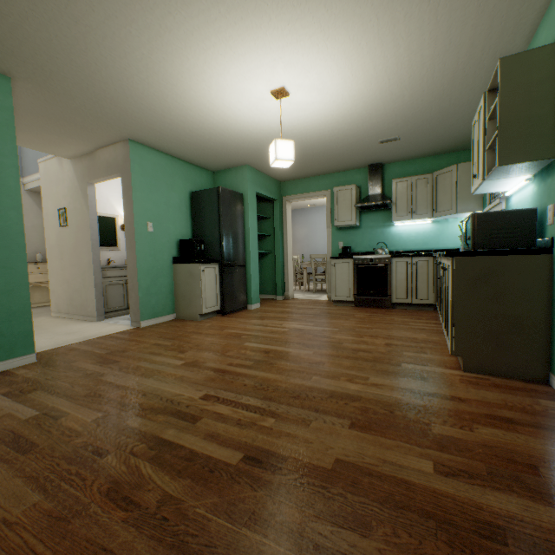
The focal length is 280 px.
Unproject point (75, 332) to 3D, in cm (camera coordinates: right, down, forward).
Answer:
(-264, 72, 362)

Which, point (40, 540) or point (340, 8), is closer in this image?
point (40, 540)

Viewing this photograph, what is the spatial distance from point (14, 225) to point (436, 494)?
343cm

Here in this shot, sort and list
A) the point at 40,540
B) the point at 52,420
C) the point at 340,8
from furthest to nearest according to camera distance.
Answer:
the point at 340,8
the point at 52,420
the point at 40,540

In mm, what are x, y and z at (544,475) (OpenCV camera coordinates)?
(1039, 772, 1081)

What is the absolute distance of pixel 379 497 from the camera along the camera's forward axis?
39.6 inches

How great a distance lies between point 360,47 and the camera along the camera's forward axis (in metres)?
2.17

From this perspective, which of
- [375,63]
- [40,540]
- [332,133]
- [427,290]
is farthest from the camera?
[427,290]

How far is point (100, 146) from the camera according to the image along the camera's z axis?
12.5 ft

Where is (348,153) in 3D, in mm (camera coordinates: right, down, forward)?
(1119, -1957, 4395)

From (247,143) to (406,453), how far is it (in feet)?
12.7

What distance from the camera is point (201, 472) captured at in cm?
115

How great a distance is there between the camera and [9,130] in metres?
2.39

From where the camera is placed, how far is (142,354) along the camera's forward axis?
2.67 m

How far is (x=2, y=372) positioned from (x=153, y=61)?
2857 mm

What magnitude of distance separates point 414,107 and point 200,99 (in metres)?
2.31

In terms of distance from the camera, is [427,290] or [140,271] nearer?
[140,271]

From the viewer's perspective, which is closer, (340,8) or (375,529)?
(375,529)

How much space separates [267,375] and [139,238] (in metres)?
2.76

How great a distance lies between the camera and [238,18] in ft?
6.15

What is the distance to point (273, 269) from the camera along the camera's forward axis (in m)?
6.13

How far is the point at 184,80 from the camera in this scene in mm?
2492

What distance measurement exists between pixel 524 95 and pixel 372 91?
1339mm
